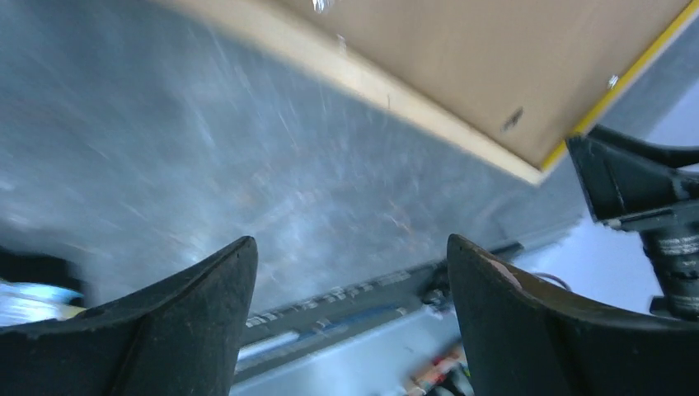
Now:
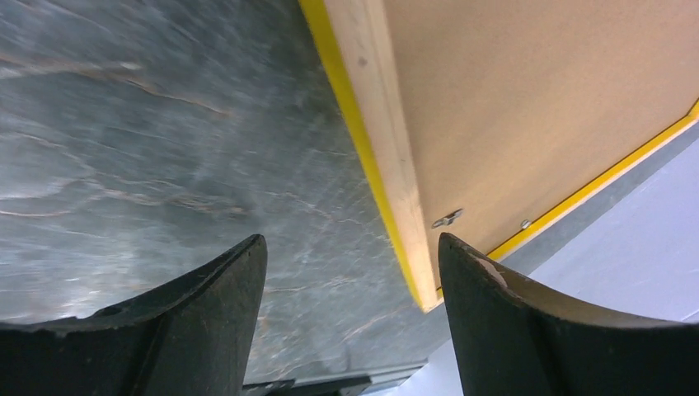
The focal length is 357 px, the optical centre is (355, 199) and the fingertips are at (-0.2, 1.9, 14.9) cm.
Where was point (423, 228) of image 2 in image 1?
[490, 139]
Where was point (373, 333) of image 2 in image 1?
[502, 210]
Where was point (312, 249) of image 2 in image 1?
[418, 177]
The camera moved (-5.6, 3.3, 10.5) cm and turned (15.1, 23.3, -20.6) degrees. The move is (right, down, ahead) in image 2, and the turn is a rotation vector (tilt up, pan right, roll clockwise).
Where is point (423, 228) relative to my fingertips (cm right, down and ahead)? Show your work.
In image 1: (490, 139)
Lens distortion: small
Without the rotation = (490, 139) rotated by (-15.1, -23.3, 20.6) degrees = (336, 257)
Shift in x = 336 - 423 = -87 px
Pixels from centre = 336 - 355 = -19 px
Depth = (focal length * move right - pixels from centre * move ahead) / shift = (357 * (-5.6) - (-19) * 10.5) / (-87) = (-1999.2 - (-199.5)) / (-87) = -1799.7 / (-87) = 20.7 cm
Right of the camera = (x - centre x) * depth / focal length = (423 - 355) * 20.7 / 357 = 3.9 cm
Down from the camera = (y - centre y) * depth / focal length = (228 - 199) * 20.7 / 357 = 1.7 cm
From the fingertips = (right, down, depth) - fingertips = (3.9, 1.7, 20.7) - (-0.2, 1.9, 14.9) = (4.1, -0.2, 5.8) cm
Would the fingertips close on that exact spot? no
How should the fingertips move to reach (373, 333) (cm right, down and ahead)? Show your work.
In image 1: (502, 210)
Lens distortion: small
Without the rotation = (502, 210) rotated by (-15.1, -23.3, 20.6) degrees = (325, 328)
Shift in x = 325 - 373 = -48 px
Pixels from centre = 325 - 355 = -30 px
Depth = (focal length * move right - pixels from centre * move ahead) / shift = (357 * (-5.6) - (-30) * 10.5) / (-48) = (-1999.2 - (-315)) / (-48) = -1684.2 / (-48) = 35.1 cm
Right of the camera = (x - centre x) * depth / focal length = (373 - 355) * 35.1 / 357 = 1.8 cm
Down from the camera = (y - centre y) * depth / focal length = (333 - 199) * 35.1 / 357 = 13.2 cm
From the fingertips = (right, down, depth) - fingertips = (1.8, 13.2, 35.1) - (-0.2, 1.9, 14.9) = (2.0, 11.3, 20.2) cm
Would the fingertips close on that exact spot? no
